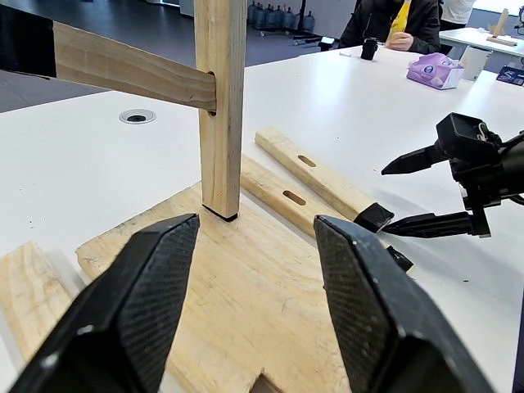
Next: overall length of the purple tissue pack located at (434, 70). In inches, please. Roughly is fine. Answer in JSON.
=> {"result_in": 6}
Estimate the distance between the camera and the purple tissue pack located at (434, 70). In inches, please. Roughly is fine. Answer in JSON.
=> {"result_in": 28}
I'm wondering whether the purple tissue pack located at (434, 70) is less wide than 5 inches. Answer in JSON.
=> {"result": true}
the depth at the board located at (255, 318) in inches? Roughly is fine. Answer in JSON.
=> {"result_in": 7}
